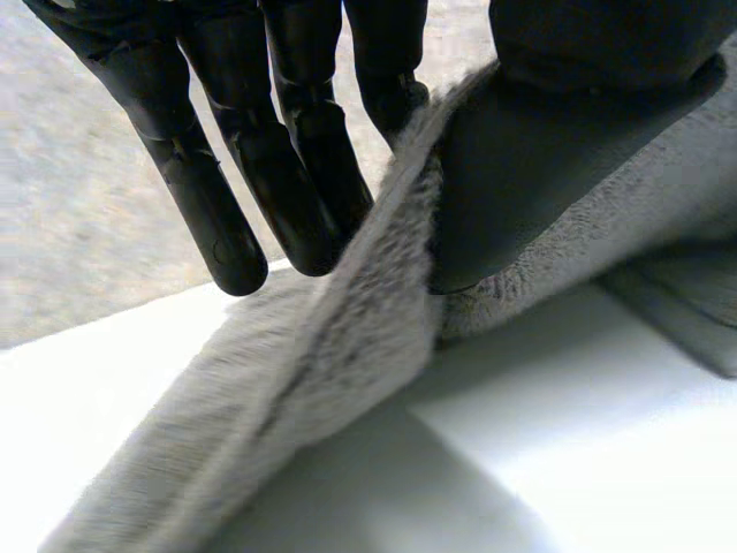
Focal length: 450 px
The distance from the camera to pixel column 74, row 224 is 52.3 cm.
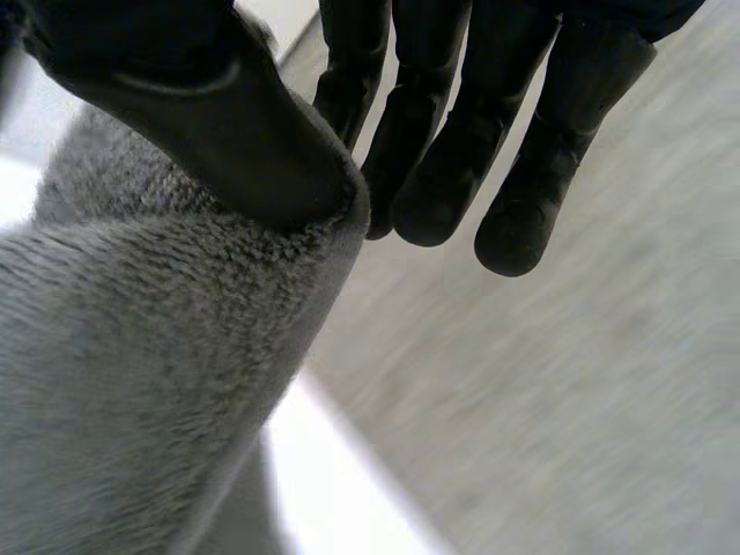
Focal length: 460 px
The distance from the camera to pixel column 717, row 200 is 53.6 cm.
